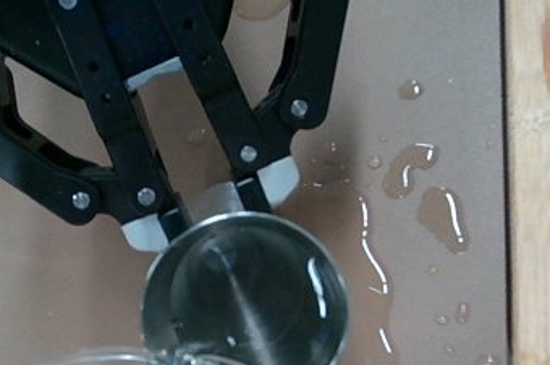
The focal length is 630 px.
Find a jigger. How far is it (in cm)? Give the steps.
Position in the image: (246, 289)
Edges: (157, 259), (345, 338)
Size in pixels = √((345 - 157)² + (338 - 259)²) = 204 px
Actual size ≈ 5.3 cm
Distance from the camera = focal length · actual size / size in pixels = 630 · 5.3 / 204 = 16.4 cm
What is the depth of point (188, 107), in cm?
30.6
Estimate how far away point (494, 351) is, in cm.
23.4
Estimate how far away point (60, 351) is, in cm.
31.9
